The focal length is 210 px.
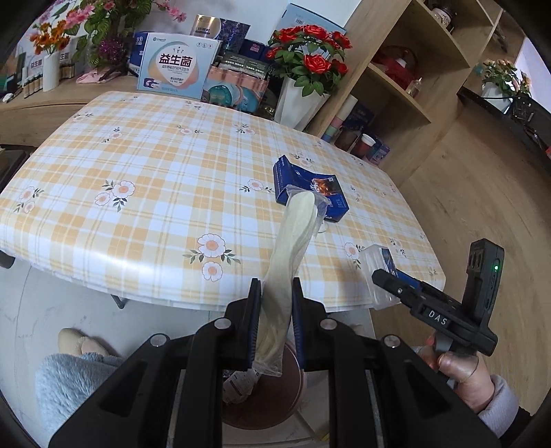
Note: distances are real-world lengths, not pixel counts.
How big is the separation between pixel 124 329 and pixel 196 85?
2.831 feet

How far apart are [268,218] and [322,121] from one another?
534mm

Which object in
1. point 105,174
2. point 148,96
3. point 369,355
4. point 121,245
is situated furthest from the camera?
point 148,96

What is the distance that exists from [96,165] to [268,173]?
351mm

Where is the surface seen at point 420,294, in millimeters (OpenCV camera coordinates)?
(146, 65, 168)

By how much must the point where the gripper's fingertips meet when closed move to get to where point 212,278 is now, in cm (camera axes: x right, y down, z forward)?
(-7.8, 2.8, 12.5)

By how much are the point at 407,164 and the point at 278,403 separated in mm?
1053

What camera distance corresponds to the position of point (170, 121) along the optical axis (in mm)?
425

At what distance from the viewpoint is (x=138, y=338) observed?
0.51 meters

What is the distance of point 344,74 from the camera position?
0.57 meters

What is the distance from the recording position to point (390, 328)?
32.11 inches

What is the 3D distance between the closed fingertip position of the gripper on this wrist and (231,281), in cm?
14.9

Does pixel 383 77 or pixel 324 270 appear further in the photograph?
pixel 383 77

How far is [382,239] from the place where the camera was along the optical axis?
483 mm

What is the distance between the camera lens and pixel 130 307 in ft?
1.82

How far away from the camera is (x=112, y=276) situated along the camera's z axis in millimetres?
203

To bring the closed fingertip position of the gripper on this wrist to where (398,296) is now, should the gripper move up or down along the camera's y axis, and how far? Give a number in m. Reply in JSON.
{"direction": "down", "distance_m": 0.037}

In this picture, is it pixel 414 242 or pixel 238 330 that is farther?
pixel 414 242

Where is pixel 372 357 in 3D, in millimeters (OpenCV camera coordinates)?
(36, 47, 61)

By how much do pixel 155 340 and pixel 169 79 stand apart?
32.26 inches

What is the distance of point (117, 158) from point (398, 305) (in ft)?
3.66

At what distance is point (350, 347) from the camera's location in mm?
62

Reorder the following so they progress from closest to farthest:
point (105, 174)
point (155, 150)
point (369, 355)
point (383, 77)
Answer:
point (369, 355), point (105, 174), point (155, 150), point (383, 77)

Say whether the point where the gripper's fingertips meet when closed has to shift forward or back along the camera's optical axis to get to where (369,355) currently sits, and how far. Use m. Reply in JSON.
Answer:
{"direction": "back", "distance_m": 0.069}

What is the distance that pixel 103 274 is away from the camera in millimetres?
198

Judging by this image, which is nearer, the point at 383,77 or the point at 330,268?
the point at 330,268

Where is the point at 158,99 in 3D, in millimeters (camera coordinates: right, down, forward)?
(-347, -387, 478)
